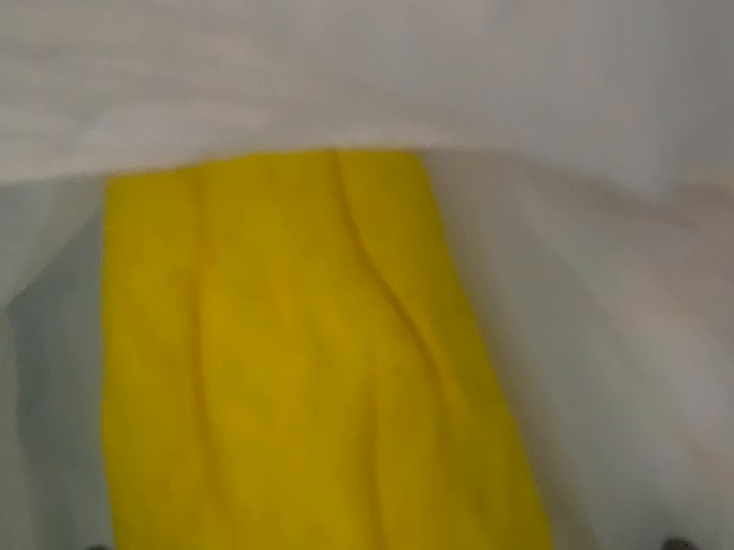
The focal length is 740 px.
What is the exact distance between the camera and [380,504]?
88 mm

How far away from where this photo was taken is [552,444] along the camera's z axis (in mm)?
112

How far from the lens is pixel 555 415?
0.11 meters

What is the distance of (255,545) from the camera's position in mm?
89

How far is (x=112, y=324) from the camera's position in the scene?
9.8cm

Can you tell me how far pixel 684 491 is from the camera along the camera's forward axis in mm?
105

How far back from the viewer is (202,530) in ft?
0.30

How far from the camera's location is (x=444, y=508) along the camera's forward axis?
0.09m
